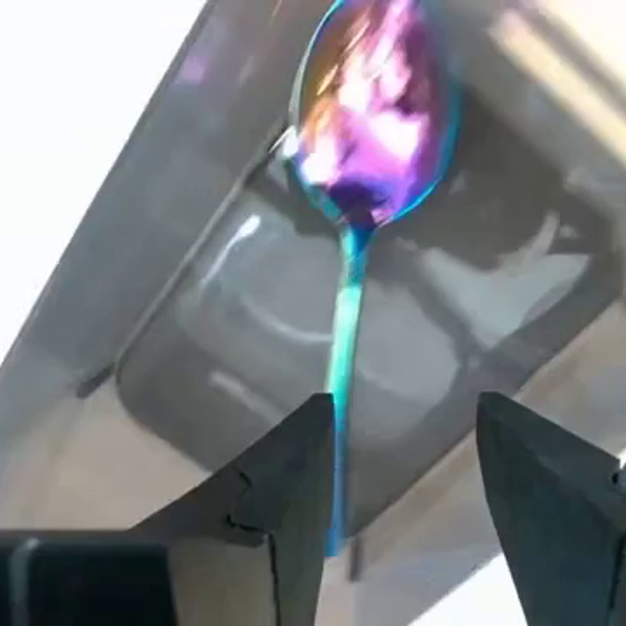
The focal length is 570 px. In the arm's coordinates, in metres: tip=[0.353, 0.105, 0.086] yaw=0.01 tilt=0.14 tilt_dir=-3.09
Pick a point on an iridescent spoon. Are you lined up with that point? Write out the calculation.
Iridescent spoon: pixel (367, 146)
Going straight down, the gripper lands at: (428, 281)
Error right in the picture: about -0.016 m
Error up in the picture: about 0.045 m
Picture right, in the arm's axes = (cos(yaw), sin(yaw)) = (cos(0.01), sin(0.01)) = (1.000, 0.010)
Picture up, in the arm's axes = (-sin(yaw), cos(yaw)) = (-0.010, 1.000)
Move = error right * picture right + error up * picture up = -0.016 * (1.000, 0.010) + 0.045 * (-0.010, 1.000) = (-0.016, 0.045) m
New position = tip + move = (0.353, 0.105) + (-0.016, 0.045) = (0.337, 0.150) m
Distance to move = sqrt((-0.016)^2 + 0.045^2) = 0.048 m
Lined up (within 0.02 m)? 0.048 >= 0.02, so no
